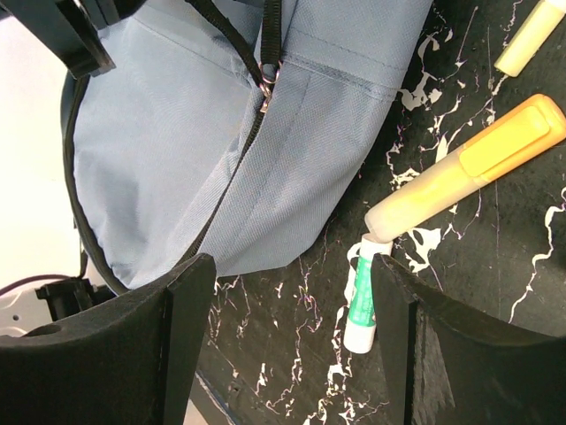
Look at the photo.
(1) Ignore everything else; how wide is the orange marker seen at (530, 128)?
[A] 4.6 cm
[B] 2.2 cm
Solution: [B]
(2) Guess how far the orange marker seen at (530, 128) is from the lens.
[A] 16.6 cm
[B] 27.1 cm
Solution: [A]
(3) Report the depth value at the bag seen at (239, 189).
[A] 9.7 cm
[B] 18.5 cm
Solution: [B]
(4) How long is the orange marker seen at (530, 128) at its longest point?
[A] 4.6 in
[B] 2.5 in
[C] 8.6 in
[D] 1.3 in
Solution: [A]
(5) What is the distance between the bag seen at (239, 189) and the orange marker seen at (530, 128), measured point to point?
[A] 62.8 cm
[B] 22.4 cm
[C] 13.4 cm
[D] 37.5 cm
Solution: [C]
